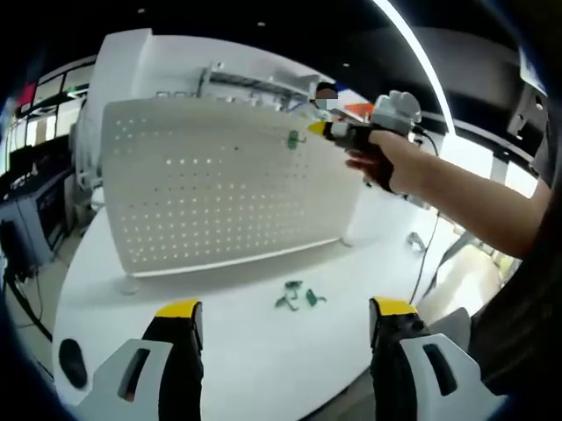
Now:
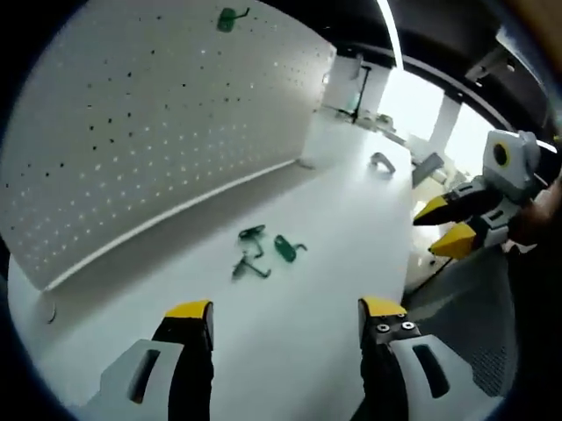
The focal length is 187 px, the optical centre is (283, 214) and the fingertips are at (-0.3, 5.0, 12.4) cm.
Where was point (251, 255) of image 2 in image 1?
[289, 297]
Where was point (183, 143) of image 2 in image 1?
[252, 211]
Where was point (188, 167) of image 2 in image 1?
[253, 228]
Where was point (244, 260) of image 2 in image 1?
[284, 298]
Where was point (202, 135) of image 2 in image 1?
[266, 208]
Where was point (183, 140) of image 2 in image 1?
[252, 209]
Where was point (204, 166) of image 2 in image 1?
[265, 229]
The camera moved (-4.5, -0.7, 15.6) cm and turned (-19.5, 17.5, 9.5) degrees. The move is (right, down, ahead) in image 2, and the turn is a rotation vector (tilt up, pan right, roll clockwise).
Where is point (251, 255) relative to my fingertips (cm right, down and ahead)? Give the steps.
In image 1: (289, 297)
Lens distortion: too large to triangulate
Estimated depth ≈ 25.4 cm
Right of the camera = (x - centre x) · depth / focal length = (251 - 283) · 25.4 / 187 = -4.3 cm
Down from the camera = (y - centre y) · depth / focal length = (255 - 214) · 25.4 / 187 = 5.6 cm
Offset = (right, down, depth) - fingertips = (-4.3, 5.6, 25.4) - (-0.3, 5.0, 12.4) = (-4.0, 0.6, 13.0) cm
If I closed now, would that point be between the fingertips? no
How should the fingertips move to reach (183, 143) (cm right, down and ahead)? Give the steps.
In image 1: (252, 211)
Lens distortion: too large to triangulate
Estimated depth ≈ 23.2 cm
Right of the camera ≈ -14.6 cm
Down from the camera ≈ -10.4 cm
Offset = (right, down, depth) - fingertips = (-14.6, -10.4, 23.2) - (-0.3, 5.0, 12.4) = (-14.3, -15.4, 10.8) cm
If I closed now, would that point be between the fingertips? no
